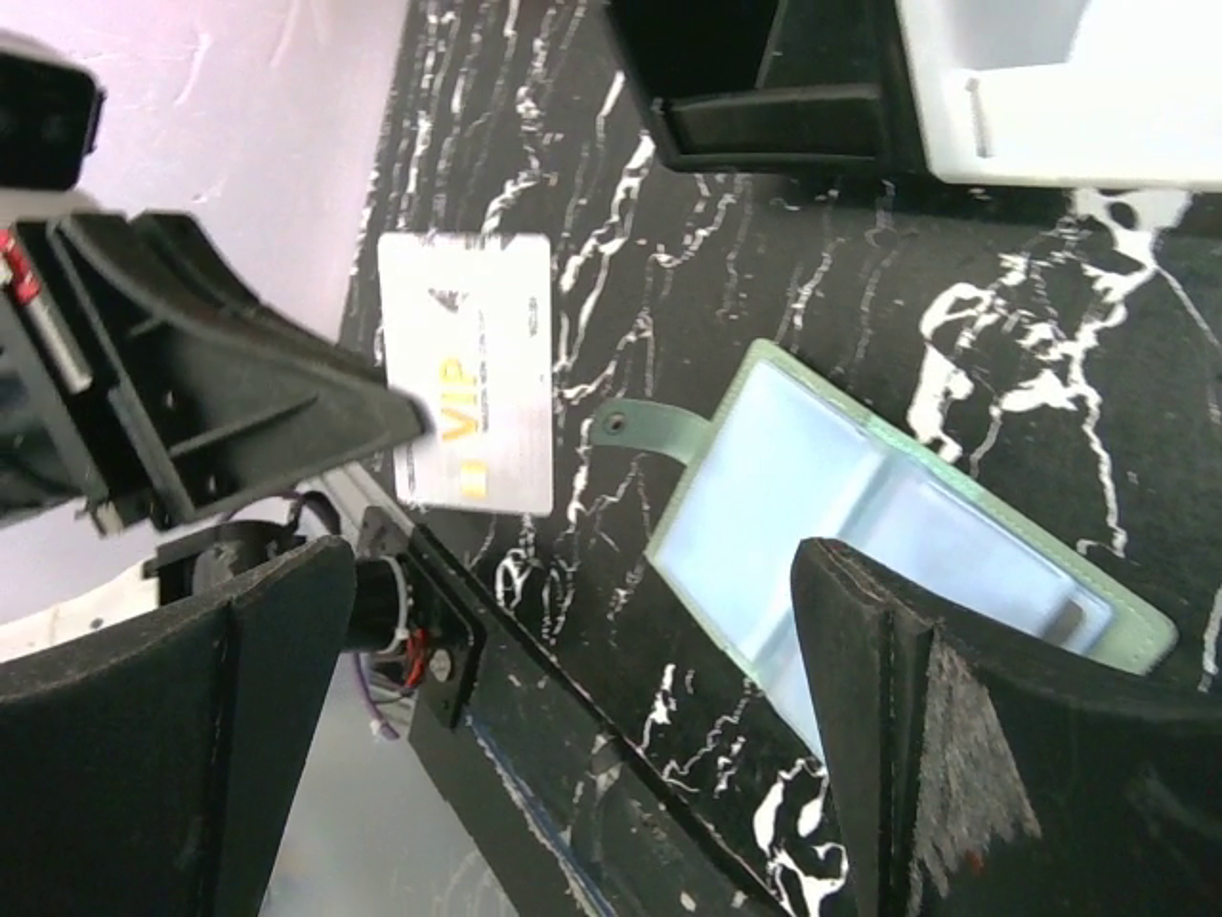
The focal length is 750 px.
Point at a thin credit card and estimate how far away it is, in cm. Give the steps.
Location: (464, 297)
Edge pixels: (464, 236), (468, 509)
Size in pixels = √((468 - 464)² + (509 - 236)²) = 273 px
Physical size ≈ 8.5 cm
Depth = focal length · physical size / size in pixels = 750 · 8.5 / 273 = 23.4 cm
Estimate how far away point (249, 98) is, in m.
0.606
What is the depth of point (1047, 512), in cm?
20.3
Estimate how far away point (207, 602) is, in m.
0.102
